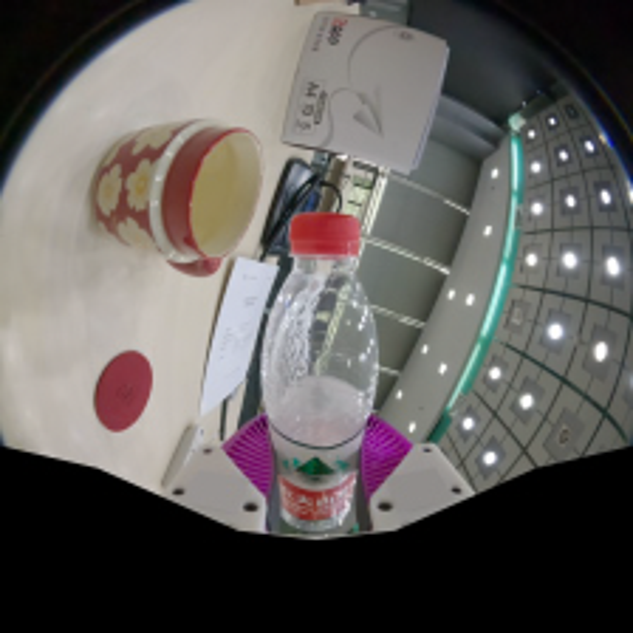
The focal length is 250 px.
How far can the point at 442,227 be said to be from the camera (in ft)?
14.54

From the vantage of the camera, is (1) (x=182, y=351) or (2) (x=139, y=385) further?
(1) (x=182, y=351)

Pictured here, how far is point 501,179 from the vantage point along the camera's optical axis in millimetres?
2779

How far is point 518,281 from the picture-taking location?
2300mm

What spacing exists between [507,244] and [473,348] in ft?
5.23

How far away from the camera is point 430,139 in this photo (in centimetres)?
373.3

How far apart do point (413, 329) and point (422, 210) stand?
2.62 metres

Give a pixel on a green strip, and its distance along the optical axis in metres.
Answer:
(493, 312), 2.759 metres

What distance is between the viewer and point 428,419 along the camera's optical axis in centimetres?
349.0

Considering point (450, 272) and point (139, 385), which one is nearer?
point (139, 385)

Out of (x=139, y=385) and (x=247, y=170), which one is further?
(x=139, y=385)

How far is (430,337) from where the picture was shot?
184.51 inches

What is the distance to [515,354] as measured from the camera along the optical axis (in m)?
2.05

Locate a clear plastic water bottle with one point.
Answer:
[320, 363]

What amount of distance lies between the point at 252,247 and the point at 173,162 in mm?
342

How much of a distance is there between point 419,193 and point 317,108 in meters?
4.99

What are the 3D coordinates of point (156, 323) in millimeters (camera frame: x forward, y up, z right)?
(214, -9, -165)

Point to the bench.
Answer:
[72, 312]

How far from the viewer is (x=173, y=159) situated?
0.262 ft

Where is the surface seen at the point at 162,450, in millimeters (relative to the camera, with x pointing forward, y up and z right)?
(263, -198, -227)
